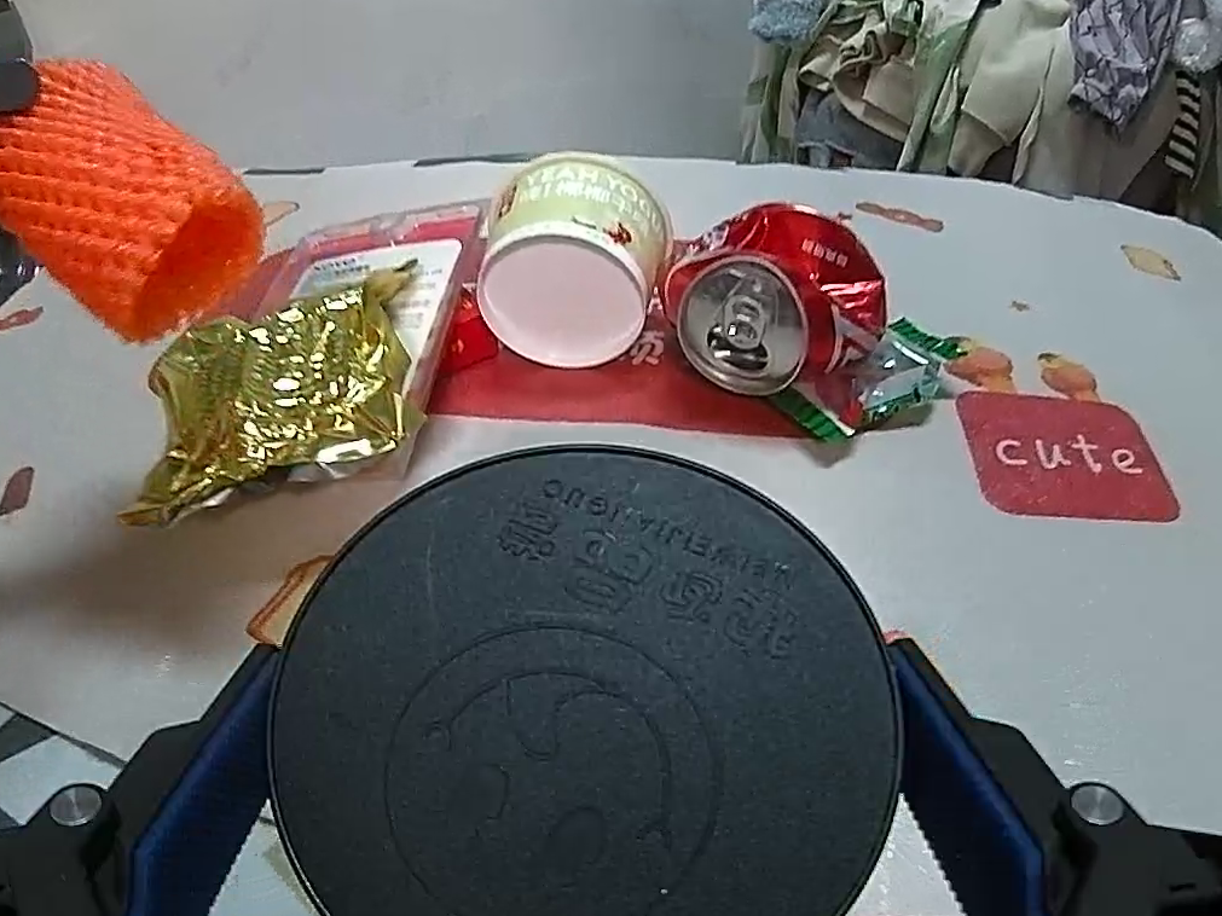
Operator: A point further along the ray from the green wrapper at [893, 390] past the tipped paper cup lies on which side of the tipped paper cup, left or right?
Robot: Left
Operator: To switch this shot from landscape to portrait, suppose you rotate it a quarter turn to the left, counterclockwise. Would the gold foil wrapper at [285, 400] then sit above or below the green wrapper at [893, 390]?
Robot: Below
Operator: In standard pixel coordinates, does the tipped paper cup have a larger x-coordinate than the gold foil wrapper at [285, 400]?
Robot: Yes
